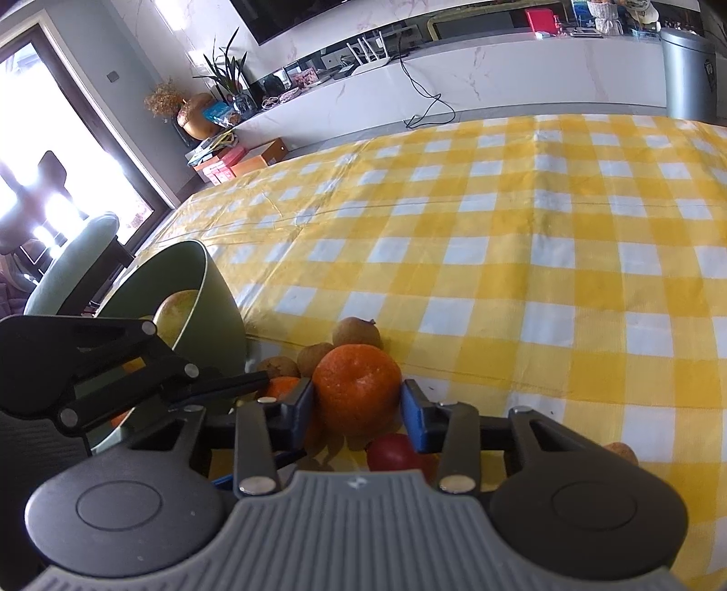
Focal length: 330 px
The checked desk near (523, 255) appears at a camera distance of 0.207 metres.
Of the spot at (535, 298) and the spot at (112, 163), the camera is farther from the spot at (112, 163).
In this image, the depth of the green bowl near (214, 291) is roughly 0.201 metres.
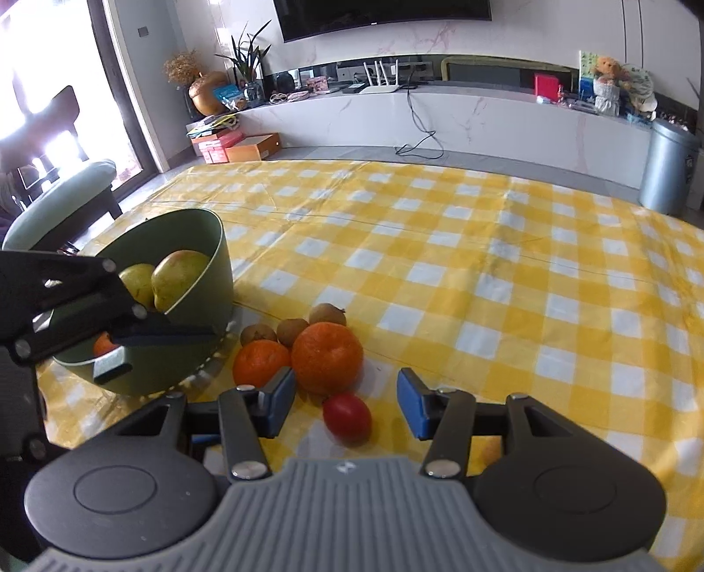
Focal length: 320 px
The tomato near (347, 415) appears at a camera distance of 0.183 metres.
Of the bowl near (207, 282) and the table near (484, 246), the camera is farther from the table.
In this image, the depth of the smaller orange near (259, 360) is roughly 0.208 metres.
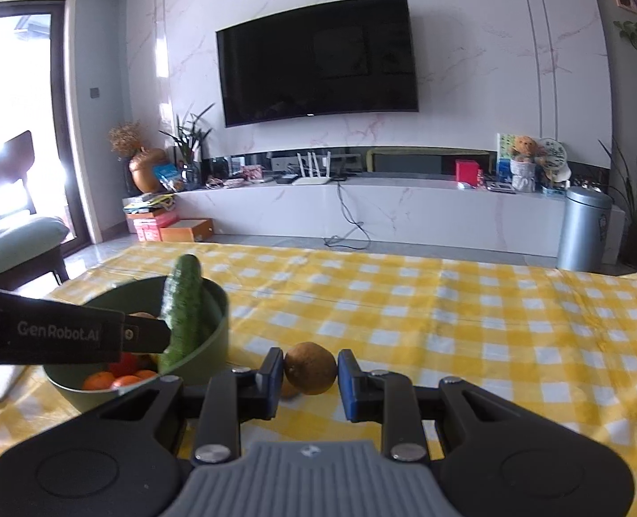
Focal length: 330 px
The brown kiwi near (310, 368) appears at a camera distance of 0.128 metres.
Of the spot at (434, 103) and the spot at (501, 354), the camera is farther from the spot at (434, 103).
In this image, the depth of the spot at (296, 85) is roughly 1.780 metres.
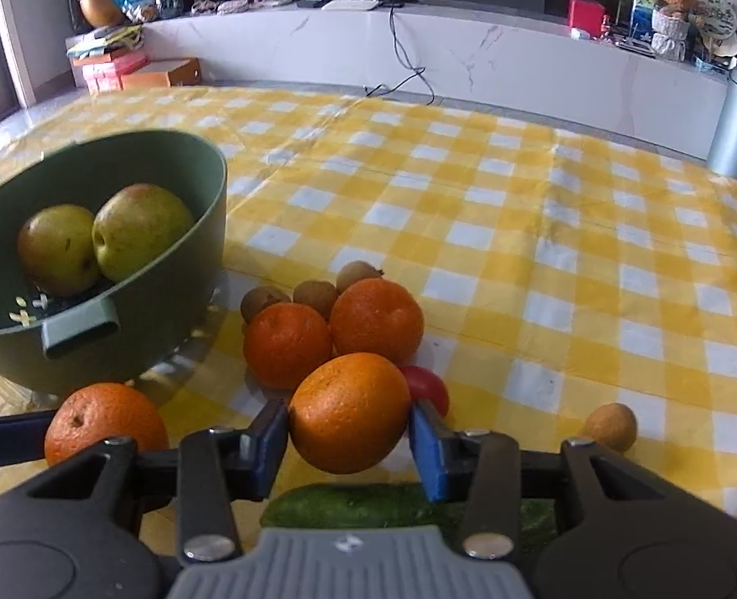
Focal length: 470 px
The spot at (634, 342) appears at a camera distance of 0.257 metres.
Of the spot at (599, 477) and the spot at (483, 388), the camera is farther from the spot at (483, 388).
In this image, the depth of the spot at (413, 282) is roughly 0.298 metres.
